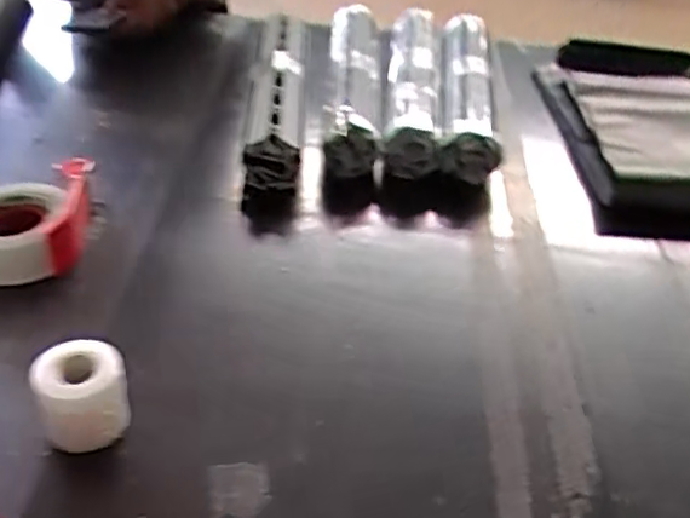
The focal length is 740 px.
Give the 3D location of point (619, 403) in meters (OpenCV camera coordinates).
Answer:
(0.242, 0.128, 0.657)

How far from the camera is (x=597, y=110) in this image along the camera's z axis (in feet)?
3.539

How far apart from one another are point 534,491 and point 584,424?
0.085 meters

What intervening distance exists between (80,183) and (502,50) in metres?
0.876

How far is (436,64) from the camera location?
1.176 meters

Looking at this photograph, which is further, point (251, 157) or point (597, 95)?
point (597, 95)

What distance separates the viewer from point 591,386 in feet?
2.195

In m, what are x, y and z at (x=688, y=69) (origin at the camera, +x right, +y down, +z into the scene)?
(0.559, -0.309, 1.227)

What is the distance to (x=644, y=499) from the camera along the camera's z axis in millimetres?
595

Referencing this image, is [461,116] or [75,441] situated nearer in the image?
[75,441]

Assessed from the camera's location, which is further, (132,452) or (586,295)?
(586,295)

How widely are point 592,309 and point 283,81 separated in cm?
52.4

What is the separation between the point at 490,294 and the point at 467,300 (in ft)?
0.094

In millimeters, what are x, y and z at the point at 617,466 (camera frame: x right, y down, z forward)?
(224, 171, 611)

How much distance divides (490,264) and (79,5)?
777mm

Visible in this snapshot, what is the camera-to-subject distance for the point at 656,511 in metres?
0.588

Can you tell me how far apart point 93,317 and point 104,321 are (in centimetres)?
1.1

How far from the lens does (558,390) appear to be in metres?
0.666

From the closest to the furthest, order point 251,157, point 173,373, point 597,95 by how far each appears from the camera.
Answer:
point 173,373 < point 251,157 < point 597,95

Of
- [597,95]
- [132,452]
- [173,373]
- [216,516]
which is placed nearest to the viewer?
[216,516]

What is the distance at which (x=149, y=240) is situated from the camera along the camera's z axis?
91.5 cm

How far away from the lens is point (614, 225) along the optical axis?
93.4 cm

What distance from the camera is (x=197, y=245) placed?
0.873 meters
